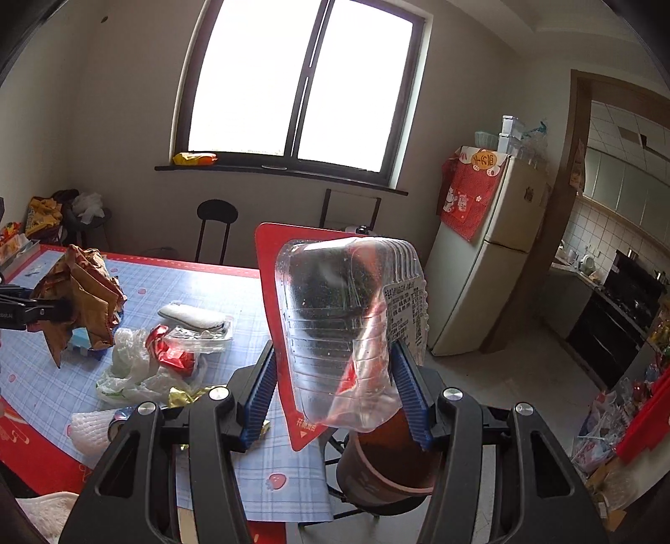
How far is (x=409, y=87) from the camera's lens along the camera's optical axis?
1.353 m

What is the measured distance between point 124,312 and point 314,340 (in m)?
0.604

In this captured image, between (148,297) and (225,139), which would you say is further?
(225,139)

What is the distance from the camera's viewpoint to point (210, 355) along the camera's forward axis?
43.8cm

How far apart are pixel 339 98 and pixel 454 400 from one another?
173.7 cm

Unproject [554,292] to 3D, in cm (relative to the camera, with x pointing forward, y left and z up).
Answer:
(202.2, -238.9, -15.0)

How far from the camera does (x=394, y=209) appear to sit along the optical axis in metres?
1.661

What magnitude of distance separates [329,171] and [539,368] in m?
2.390

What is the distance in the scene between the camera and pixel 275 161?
1.434 meters

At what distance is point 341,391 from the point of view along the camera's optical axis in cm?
11.1

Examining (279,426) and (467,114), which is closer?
(279,426)

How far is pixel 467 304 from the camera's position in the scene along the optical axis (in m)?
1.411

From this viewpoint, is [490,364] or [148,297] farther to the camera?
[490,364]

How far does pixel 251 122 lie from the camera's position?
51.01 inches

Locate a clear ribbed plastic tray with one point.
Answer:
(344,331)

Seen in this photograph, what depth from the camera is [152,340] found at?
1.095ft

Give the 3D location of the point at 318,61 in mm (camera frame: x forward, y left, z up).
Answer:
(1168, 94, 1334)

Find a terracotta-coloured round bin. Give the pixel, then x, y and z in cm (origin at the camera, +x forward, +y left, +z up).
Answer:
(385, 469), at (49.3, -12.7, -46.5)

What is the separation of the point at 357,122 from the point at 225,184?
3.032 ft
